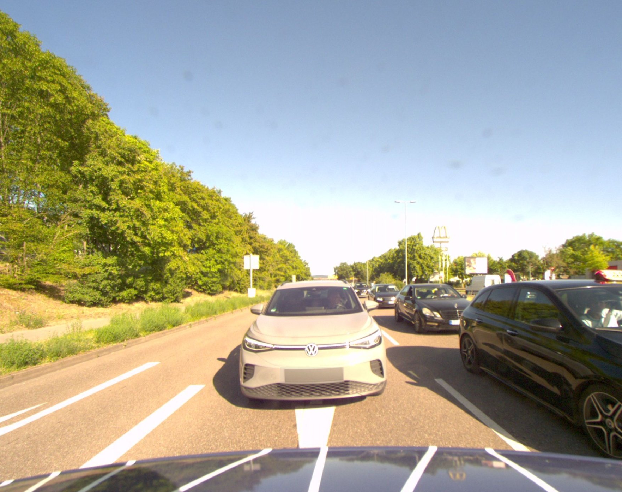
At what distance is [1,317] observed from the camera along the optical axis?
11085mm

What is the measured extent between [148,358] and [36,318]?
7106mm

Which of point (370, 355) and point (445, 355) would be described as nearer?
point (370, 355)

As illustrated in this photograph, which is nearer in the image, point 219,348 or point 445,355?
point 445,355

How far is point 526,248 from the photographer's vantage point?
6210 centimetres

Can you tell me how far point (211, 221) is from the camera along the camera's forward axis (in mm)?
31426

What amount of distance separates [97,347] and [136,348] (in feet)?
3.81

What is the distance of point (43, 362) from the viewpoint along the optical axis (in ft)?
21.0

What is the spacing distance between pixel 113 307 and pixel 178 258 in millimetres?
5749

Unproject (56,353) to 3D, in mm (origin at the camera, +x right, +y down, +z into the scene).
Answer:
(-5360, 2290, 6787)

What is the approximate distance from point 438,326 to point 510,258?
6655 cm

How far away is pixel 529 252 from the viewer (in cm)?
6146

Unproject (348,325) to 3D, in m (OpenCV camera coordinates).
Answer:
(0.54, 1.13, 4.43)

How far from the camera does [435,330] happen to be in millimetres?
8605

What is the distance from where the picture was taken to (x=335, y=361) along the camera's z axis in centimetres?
346

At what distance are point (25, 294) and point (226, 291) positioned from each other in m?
23.1

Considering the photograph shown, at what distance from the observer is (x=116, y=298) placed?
54.8ft

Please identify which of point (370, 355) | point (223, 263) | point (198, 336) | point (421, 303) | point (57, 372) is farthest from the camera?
point (223, 263)

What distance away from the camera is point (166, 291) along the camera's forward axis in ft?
65.9

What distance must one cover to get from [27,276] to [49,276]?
700 mm

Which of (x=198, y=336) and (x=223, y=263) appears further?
(x=223, y=263)

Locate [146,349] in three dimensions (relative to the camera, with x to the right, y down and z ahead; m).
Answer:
(-4.60, 2.92, 8.91)

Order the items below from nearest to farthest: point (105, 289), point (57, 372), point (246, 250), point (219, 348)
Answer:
point (57, 372) < point (219, 348) < point (105, 289) < point (246, 250)
